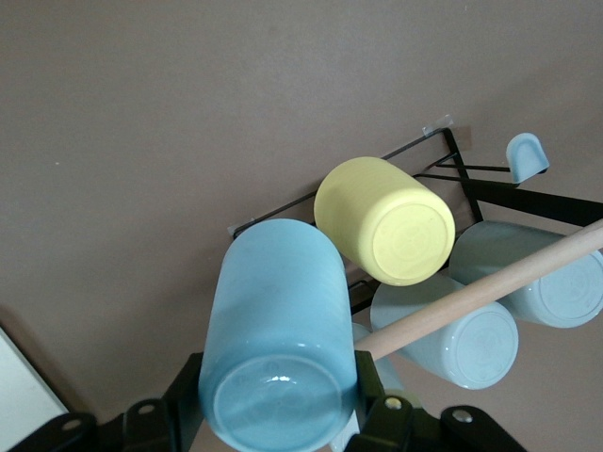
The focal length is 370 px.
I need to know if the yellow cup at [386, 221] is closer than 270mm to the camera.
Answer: yes
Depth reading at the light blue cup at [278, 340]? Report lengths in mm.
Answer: 122mm
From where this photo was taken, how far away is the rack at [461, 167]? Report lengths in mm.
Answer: 356mm
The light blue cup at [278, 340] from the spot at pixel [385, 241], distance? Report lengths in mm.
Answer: 100mm
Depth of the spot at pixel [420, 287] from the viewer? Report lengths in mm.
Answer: 262mm
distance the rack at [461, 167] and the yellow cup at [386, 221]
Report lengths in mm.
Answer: 200mm
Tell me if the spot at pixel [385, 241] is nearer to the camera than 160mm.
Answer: no
